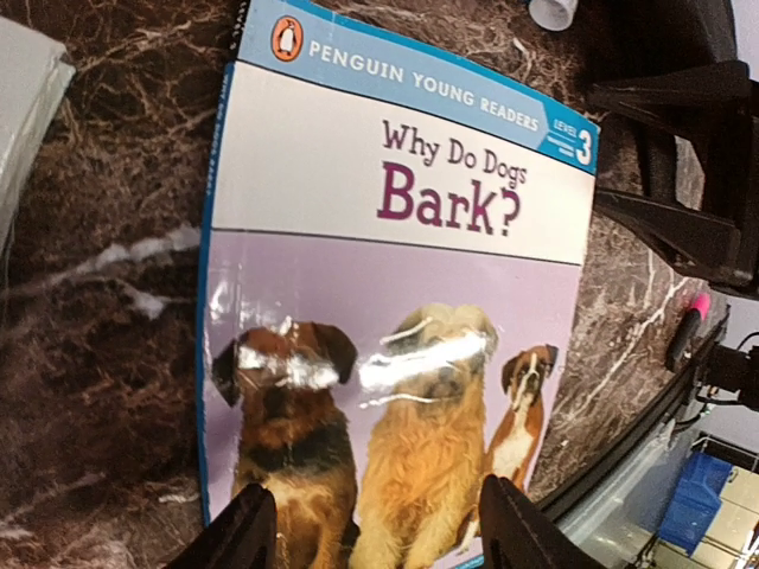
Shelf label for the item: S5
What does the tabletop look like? Dark brown marble with pale veins
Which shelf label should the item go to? S5
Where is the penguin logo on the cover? Next to the words "Penguin Young Readers"
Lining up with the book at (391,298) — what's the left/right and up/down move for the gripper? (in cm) right: 0.4; up: 3.5
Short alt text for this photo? Children's book on a marbled surface
